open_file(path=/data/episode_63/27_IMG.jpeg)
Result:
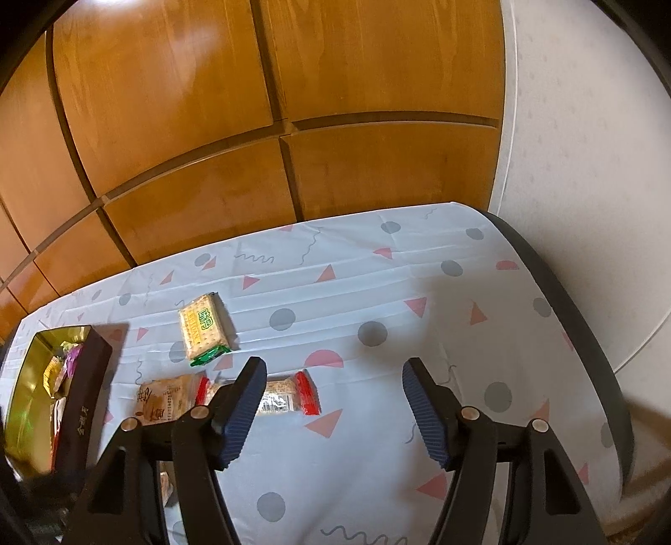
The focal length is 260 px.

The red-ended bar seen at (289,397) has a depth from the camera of 21.9 cm.
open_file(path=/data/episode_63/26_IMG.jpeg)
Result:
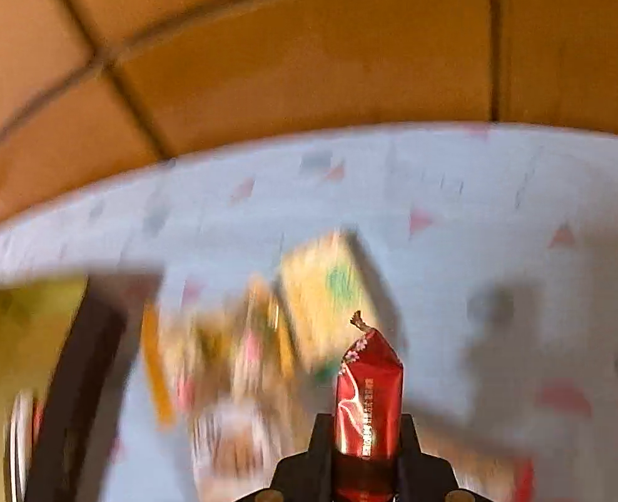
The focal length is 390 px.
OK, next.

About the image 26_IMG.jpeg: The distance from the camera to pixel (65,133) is 43.6 cm.
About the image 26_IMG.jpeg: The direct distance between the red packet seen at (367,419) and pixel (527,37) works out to 33.0 cm.
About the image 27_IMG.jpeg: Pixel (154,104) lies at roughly 24.2 cm from the camera.
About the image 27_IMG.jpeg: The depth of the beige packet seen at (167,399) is 20.8 cm.
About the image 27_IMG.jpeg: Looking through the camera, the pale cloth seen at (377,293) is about 30.3 cm away.
